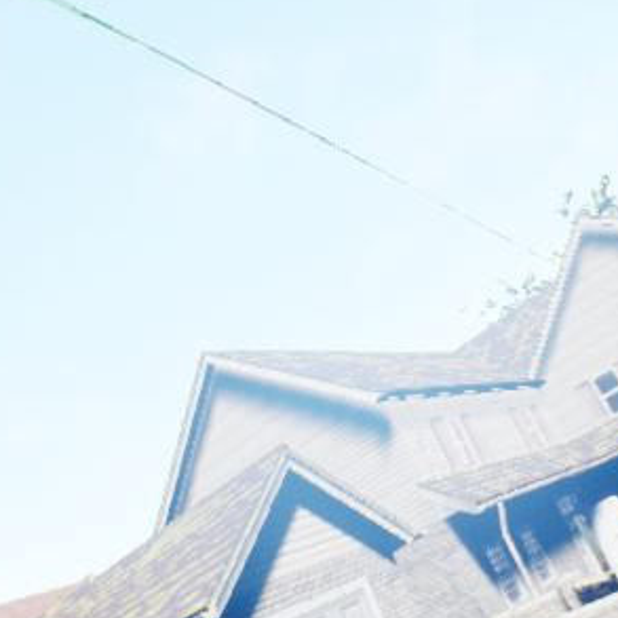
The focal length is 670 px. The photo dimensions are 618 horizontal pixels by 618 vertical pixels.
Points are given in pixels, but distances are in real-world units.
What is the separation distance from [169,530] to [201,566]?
3.67 m

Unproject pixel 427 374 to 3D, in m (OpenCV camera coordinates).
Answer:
(4.08, 2.19, 22.42)

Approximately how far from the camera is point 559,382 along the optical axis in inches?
967

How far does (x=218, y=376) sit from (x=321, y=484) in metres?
9.26

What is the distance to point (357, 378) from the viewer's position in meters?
19.2

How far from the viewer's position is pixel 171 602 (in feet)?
38.2

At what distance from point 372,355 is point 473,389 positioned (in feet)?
23.2

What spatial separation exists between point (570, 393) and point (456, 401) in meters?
6.56

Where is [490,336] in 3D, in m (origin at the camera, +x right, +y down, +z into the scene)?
(8.73, 1.30, 31.23)

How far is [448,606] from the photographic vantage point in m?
16.2

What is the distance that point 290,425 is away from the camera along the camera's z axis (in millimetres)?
20029

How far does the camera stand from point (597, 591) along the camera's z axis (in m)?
13.3

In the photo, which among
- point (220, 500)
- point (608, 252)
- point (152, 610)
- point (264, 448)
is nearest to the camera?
point (152, 610)

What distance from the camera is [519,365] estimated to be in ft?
87.9

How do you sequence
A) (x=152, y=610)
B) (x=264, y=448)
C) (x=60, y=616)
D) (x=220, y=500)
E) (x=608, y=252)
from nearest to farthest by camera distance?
(x=152, y=610) < (x=220, y=500) < (x=60, y=616) < (x=264, y=448) < (x=608, y=252)

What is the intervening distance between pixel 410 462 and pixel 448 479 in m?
1.10

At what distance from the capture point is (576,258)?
80.0 ft

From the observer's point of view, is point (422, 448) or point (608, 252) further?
point (608, 252)

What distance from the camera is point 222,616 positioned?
1119 centimetres

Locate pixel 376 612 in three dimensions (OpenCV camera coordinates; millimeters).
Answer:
(1410, 5968, 13384)

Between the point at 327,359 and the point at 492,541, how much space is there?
8619 mm

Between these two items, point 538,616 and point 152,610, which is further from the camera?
point 538,616
